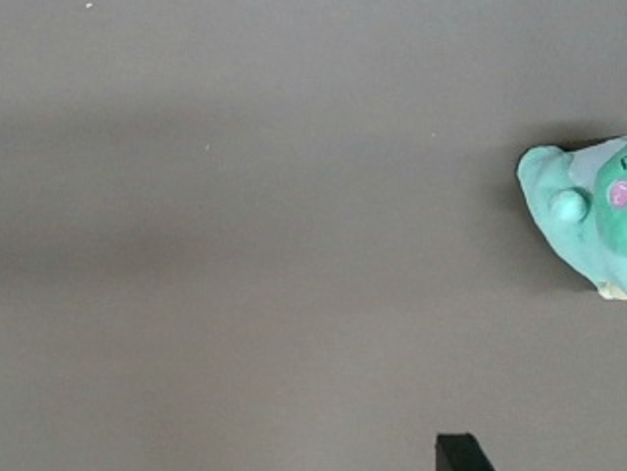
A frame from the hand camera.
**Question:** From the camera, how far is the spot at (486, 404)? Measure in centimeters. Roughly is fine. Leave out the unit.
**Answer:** 67

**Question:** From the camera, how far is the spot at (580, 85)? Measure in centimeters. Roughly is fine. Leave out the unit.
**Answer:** 59

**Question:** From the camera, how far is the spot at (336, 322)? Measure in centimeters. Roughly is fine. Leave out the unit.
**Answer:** 63

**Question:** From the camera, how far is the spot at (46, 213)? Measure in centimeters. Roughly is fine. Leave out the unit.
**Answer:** 59

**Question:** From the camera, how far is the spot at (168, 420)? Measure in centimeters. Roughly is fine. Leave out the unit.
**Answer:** 65

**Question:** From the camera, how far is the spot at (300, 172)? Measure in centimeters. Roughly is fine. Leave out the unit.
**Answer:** 59

